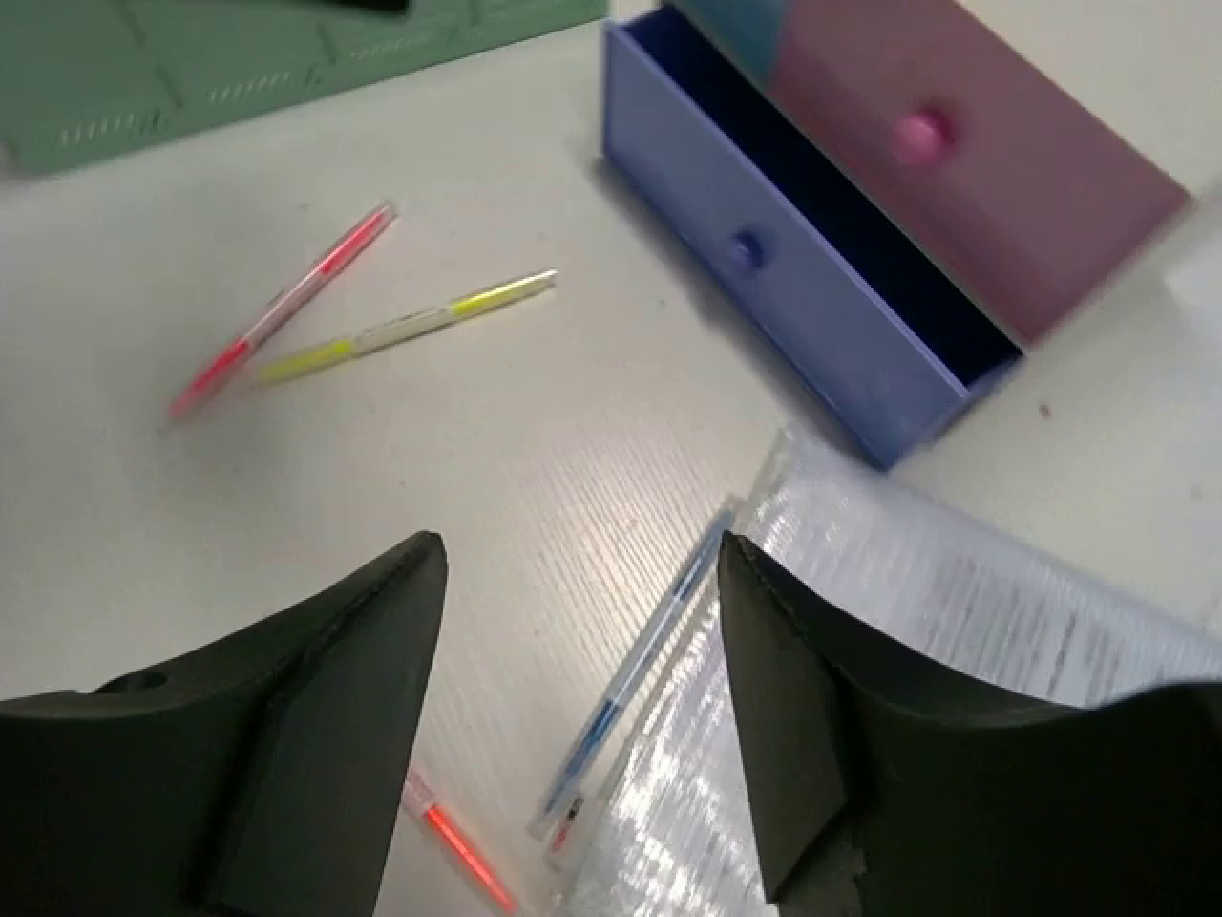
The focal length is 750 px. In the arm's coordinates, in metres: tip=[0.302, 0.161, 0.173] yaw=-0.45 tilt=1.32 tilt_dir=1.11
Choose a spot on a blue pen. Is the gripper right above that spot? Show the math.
Blue pen: pixel (655, 631)
Going straight down, the gripper lands at: (575, 681)
Error right in the image ≈ 0.032 m
Error up in the image ≈ 0.020 m
Image right, in the arm's axes = (cos(yaw), sin(yaw)) = (cos(-0.45), sin(-0.45)) = (0.900, -0.435)
Image up, in the arm's axes = (-sin(yaw), cos(yaw)) = (0.435, 0.900)
Move = error right × image right + error up × image up = 0.032 × (0.900, -0.435) + 0.020 × (0.435, 0.900) = (0.038, 0.004) m
New position = tip + move = (0.302, 0.161) + (0.038, 0.004) = (0.340, 0.165) m
Distance to move = √(0.038² + 0.004²) = 0.038 m
Lined up (within 0.02 m)? 0.038 ≥ 0.02, so no
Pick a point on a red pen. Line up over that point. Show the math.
Red pen: pixel (210, 381)
Going straight down, the gripper lands at: (575, 681)
Error right in the image ≈ -0.169 m
Error up in the image ≈ 0.128 m
Image right, in the arm's axes = (cos(yaw), sin(yaw)) = (cos(-0.45), sin(-0.45)) = (0.900, -0.435)
Image up, in the arm's axes = (-sin(yaw), cos(yaw)) = (0.435, 0.900)
Move = error right × image right + error up × image up = -0.169 × (0.900, -0.435) + 0.128 × (0.435, 0.900) = (-0.096, 0.189) m
New position = tip + move = (0.302, 0.161) + (-0.096, 0.189) = (0.206, 0.350) m
Distance to move = √((-0.096)² + 0.189²) = 0.212 m
Already lined up (within 0.02 m)? 0.212 ≥ 0.02, so no
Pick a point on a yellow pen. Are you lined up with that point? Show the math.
Yellow pen: pixel (392, 333)
Going straight down, the gripper lands at: (575, 681)
Error right in the image ≈ -0.090 m
Error up in the image ≈ 0.153 m
Image right, in the arm's axes = (cos(yaw), sin(yaw)) = (cos(-0.45), sin(-0.45)) = (0.900, -0.435)
Image up, in the arm's axes = (-sin(yaw), cos(yaw)) = (0.435, 0.900)
Move = error right × image right + error up × image up = -0.090 × (0.900, -0.435) + 0.153 × (0.435, 0.900) = (-0.014, 0.177) m
New position = tip + move = (0.302, 0.161) + (-0.014, 0.177) = (0.288, 0.338) m
Distance to move = √((-0.014)² + 0.177²) = 0.178 m
Lined up (within 0.02 m)? 0.178 ≥ 0.02, so no
